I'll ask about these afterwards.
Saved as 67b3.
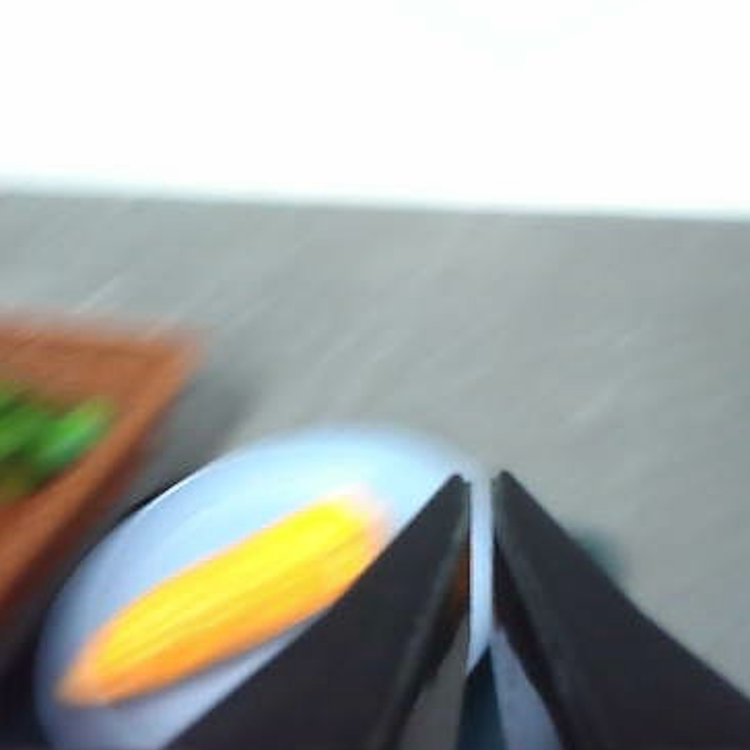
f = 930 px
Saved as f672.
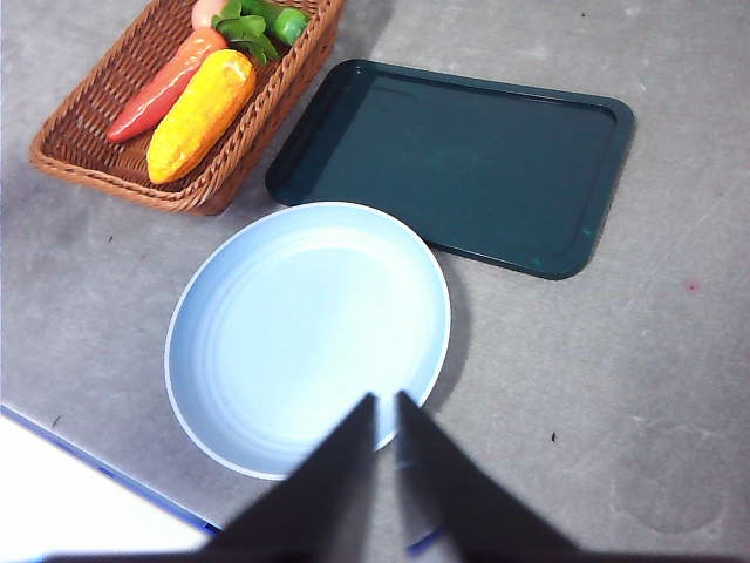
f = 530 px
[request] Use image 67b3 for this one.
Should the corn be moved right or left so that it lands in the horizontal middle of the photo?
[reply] right
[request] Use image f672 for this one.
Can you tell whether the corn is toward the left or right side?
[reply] left
